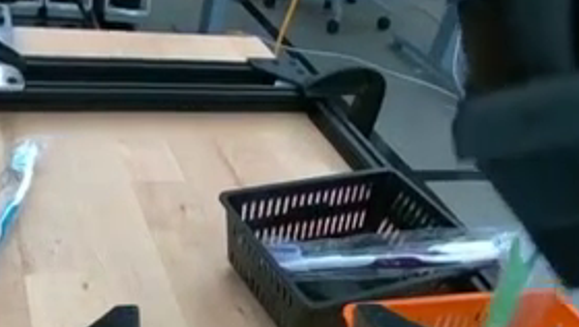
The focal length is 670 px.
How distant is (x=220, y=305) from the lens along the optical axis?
42.8cm

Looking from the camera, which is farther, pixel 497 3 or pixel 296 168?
pixel 296 168

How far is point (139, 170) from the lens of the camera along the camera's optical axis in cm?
53.2

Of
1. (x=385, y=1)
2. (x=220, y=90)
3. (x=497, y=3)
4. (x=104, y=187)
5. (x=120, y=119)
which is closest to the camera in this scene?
(x=497, y=3)

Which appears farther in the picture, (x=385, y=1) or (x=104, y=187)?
(x=385, y=1)

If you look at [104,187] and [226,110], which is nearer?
[104,187]

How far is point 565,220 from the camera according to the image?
0.308 meters

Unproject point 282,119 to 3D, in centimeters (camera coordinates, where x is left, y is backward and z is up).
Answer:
(1.0, -67.0, 4.3)

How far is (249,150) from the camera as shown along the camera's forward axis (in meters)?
0.604

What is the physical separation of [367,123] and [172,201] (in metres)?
0.287

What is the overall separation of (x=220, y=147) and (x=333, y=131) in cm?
11.8

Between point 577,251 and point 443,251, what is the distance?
0.139 meters

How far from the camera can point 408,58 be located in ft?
11.053

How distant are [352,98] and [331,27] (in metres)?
2.800

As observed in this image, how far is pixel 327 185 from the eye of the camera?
489 millimetres

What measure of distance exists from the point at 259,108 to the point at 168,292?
11.26 inches

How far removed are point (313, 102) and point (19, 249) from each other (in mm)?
353

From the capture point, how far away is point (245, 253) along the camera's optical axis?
0.439 m

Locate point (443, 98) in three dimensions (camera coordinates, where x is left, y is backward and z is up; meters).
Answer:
(-0.646, -3.074, 0.274)

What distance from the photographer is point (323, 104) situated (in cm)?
68.1

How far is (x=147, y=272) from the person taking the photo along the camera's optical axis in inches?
17.15

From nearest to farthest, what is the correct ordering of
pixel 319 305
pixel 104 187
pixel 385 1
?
pixel 319 305
pixel 104 187
pixel 385 1

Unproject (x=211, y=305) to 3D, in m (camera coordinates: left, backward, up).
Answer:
(0.051, -0.425, -0.092)
